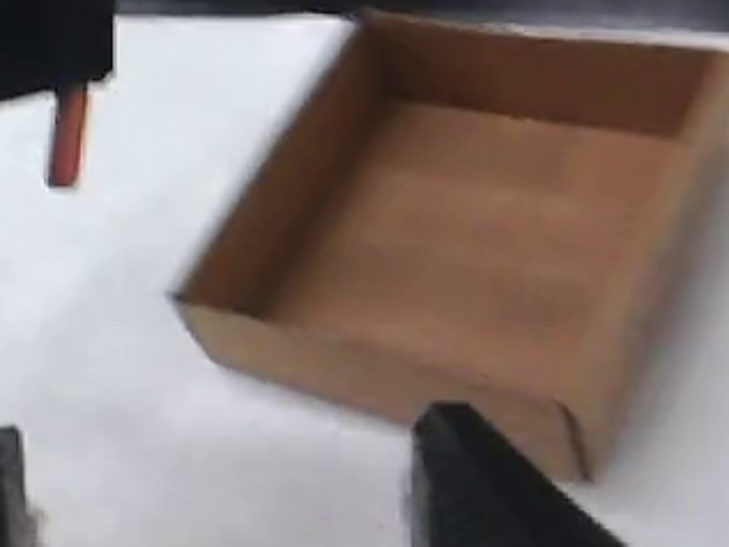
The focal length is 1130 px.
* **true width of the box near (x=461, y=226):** 0.15 meters
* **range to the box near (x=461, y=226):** 0.44 meters
